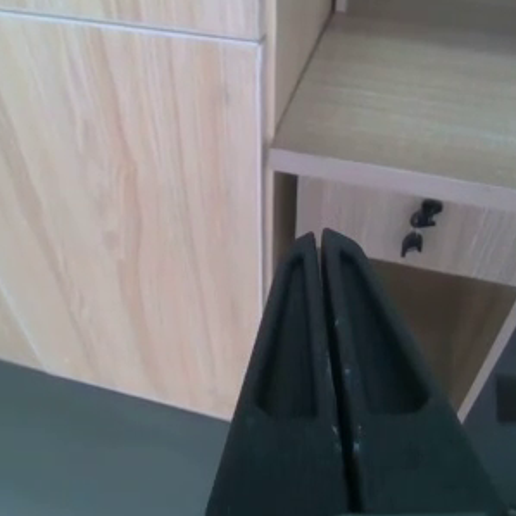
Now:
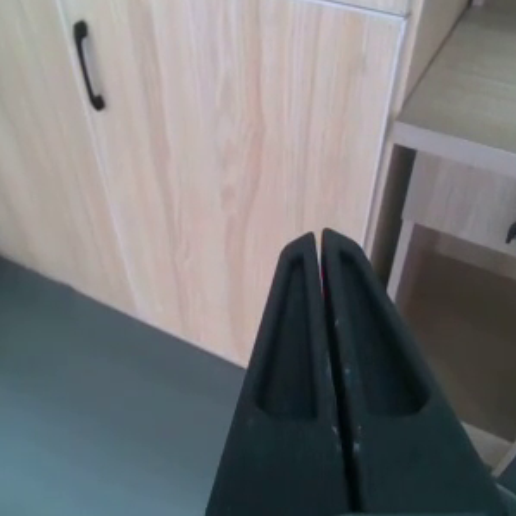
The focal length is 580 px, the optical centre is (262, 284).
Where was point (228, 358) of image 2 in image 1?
[149, 397]
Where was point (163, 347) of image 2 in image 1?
[79, 397]
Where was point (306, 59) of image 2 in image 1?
[165, 95]
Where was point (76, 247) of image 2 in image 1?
out of view
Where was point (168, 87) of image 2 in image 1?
[23, 136]
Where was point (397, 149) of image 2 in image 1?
[278, 175]
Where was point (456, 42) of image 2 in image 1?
[324, 53]
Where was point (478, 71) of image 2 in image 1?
[350, 82]
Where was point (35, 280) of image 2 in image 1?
out of view
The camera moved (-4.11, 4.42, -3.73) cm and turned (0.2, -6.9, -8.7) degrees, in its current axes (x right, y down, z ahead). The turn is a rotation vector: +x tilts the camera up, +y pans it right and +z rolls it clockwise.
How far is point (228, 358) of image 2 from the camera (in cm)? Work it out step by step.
Same point in image 1: (149, 397)
Lens distortion: small
Without the rotation = (149, 397) rotated by (-0.2, 6.9, 8.7) degrees = (204, 384)
Parallax in y = 384 - 358 = 26 px
Pixels from centre = 384 - 284 = 100 px
Depth = (focal length × move down - pixels from centre × move ahead) / parallax = (580 × 4.42 - 100 × (-3.73)) / 26 = (2563.6 - (-373)) / 26 = 2936.6 / 26 = 112.9 cm
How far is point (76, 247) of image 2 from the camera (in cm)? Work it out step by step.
Same point in image 1: out of view, so can't triangulate
Depth ≈ 103.2 cm
